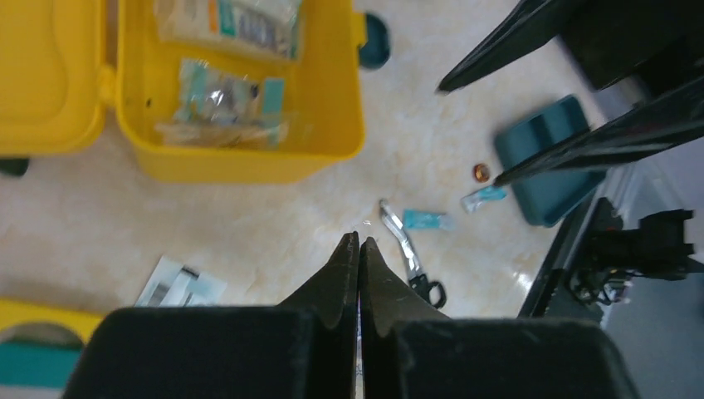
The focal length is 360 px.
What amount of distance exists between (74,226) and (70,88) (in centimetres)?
12.6

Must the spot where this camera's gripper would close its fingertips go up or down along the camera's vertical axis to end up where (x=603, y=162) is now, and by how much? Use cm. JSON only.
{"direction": "up", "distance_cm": 3.8}

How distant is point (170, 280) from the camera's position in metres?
0.301

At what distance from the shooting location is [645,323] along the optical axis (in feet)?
2.060

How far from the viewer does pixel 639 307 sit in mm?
628

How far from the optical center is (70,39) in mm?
206

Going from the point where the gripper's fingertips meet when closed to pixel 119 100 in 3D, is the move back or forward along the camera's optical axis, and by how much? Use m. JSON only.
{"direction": "forward", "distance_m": 0.046}

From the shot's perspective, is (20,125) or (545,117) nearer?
(20,125)

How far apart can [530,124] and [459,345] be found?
1.999 feet

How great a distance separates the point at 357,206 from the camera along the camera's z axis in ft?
1.309

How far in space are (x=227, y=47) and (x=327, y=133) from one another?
0.118 metres

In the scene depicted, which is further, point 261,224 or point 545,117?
point 545,117

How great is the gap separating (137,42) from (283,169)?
160 mm

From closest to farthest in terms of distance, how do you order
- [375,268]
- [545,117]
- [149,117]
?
[375,268], [149,117], [545,117]

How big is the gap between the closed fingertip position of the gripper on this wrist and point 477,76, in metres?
0.107

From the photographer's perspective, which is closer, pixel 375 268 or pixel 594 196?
pixel 375 268

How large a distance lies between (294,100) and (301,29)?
2.58 inches

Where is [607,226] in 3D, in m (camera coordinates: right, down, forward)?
(0.423, 0.046, 0.603)

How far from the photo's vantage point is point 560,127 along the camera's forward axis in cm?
59.5

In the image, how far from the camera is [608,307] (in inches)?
23.05

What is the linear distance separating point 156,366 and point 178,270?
0.310 m

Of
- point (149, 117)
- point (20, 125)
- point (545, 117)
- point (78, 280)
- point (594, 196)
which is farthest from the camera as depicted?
point (594, 196)

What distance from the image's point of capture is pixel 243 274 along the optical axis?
33.2cm

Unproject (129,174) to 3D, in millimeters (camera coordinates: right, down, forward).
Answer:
(-193, -21, 300)

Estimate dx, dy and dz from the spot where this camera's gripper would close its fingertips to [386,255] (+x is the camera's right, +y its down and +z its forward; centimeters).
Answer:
(3.2, 4.4, 25.9)

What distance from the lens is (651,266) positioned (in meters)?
0.494

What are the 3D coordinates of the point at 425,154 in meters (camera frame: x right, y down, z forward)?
(0.086, -0.058, 0.457)
